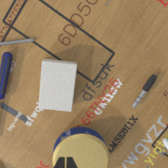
Distance of the plug seen at (x=145, y=89) relative to the can seen at (x=83, y=152)?
1. 12.9 cm
2. 75.4 cm
3. 23.2 cm
4. 41.8 cm

1

What's the z-distance of the box seen at (x=57, y=84) from the camera?
1. 10.4 cm
2. 28.6 cm
3. 17.2 cm
4. 6.3 cm

2

Report the point-to-point distance between point (x=53, y=10) and the screwdriver seen at (x=1, y=86).
1. 12.6 cm
2. 7.1 cm

1

Between point (x=148, y=87) and the box seen at (x=57, y=84), what's the distance?
1. 13.2 cm
2. 6.3 cm
3. 3.0 cm

1

camera to the can seen at (x=83, y=152) distance pls
1. 11.8 cm
2. 30.3 cm
3. 48.4 cm
4. 18.9 cm

2

Range to the screwdriver seen at (x=1, y=86)?
1. 49.4 cm
2. 17.7 cm
3. 29.6 cm
4. 10.6 cm

3

the depth at the plug seen at (x=145, y=89)?
1. 32.0 cm
2. 20.0 cm

1

